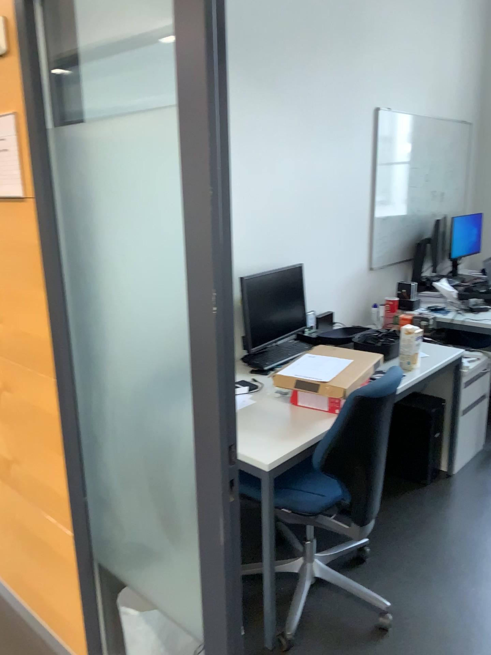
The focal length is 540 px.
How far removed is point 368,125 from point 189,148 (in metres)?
2.79

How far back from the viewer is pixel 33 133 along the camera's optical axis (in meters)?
1.34

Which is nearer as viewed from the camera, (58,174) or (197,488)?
(197,488)

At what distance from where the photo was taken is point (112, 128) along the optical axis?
122 cm

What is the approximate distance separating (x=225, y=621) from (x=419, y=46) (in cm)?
371

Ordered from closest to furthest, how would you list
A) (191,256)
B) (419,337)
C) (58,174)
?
(191,256), (58,174), (419,337)

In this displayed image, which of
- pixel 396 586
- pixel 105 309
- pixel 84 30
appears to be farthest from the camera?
pixel 396 586

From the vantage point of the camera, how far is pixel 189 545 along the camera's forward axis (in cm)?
122

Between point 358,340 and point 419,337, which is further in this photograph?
point 419,337

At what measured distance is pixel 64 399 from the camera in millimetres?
1507

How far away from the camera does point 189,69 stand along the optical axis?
3.04 feet

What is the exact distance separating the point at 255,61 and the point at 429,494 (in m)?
2.35

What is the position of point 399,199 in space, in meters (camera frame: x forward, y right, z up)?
(3.80, 1.08, 0.84)

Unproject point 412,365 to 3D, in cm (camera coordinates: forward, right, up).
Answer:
(219, 67, -18)

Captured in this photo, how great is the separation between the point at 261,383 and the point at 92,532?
2.90ft

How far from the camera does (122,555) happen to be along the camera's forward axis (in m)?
1.50

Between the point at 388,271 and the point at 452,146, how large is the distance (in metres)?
1.22

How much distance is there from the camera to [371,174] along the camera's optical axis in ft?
11.5

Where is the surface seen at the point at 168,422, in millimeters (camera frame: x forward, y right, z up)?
(1152, -160, -216)

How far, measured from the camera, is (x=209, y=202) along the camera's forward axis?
994 mm

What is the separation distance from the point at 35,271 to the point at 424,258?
311 centimetres

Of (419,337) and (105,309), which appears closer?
(105,309)

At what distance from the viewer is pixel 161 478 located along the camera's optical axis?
49.1 inches
